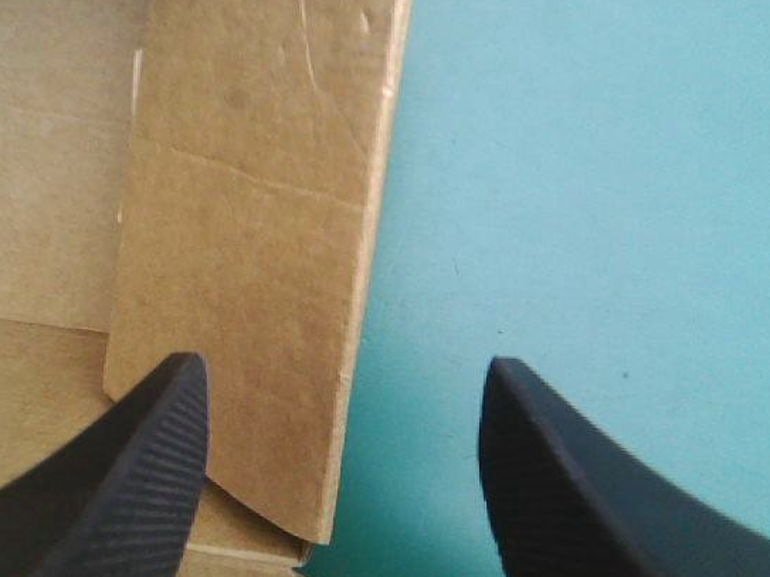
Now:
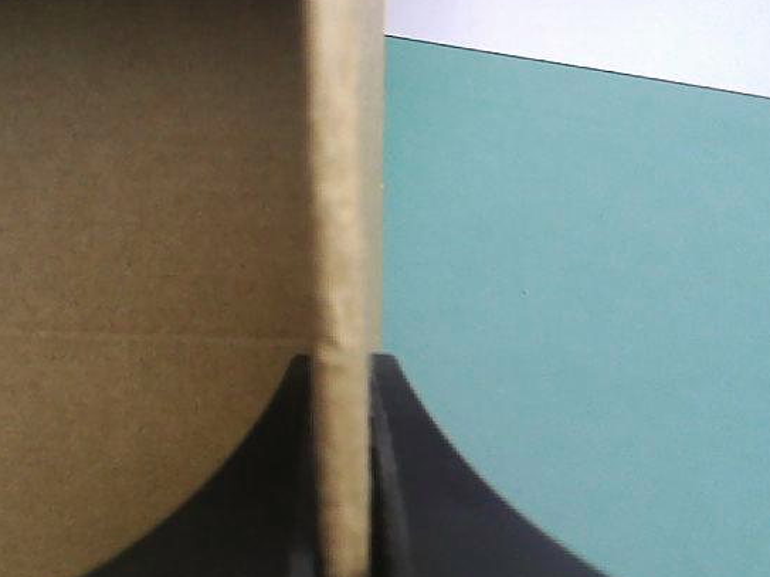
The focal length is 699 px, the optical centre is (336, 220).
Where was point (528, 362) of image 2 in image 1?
[649, 96]
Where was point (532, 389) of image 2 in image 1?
[653, 137]
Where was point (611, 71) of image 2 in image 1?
out of view
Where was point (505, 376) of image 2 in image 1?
[611, 117]
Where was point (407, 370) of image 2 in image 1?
[455, 107]
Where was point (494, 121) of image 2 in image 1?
out of view
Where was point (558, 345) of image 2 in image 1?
[699, 70]
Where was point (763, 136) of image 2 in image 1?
out of view
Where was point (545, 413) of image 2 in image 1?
[671, 173]
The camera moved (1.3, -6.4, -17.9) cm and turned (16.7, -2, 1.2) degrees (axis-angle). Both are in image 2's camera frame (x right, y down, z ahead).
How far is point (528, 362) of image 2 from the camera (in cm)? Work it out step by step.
Same point in image 1: (649, 96)
Lens distortion: small
With the camera's turn undone = (649, 96) rotated by (-16.7, 2, -1.2) degrees = (675, 294)
Parallax in x = 675 - 528 = 147 px
Pixels from centre = 675 - 336 = 339 px
Depth = (focal length * move right - pixels from centre * move ahead) / parallax = (699 * 1.3 - 339 * (-17.9)) / 147 = (908.7 - (-6068.1)) / 147 = 6976.8 / 147 = 47.5 cm
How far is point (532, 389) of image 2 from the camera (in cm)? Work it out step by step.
Same point in image 1: (653, 137)
Lens distortion: small
With the camera's turn undone = (653, 137) rotated by (-16.7, 2, -1.2) degrees = (686, 336)
Parallax in x = 686 - 532 = 154 px
Pixels from centre = 686 - 336 = 350 px
Depth = (focal length * move right - pixels from centre * move ahead) / parallax = (699 * 1.3 - 350 * (-17.9)) / 154 = (908.7 - (-6265)) / 154 = 7173.7 / 154 = 46.6 cm
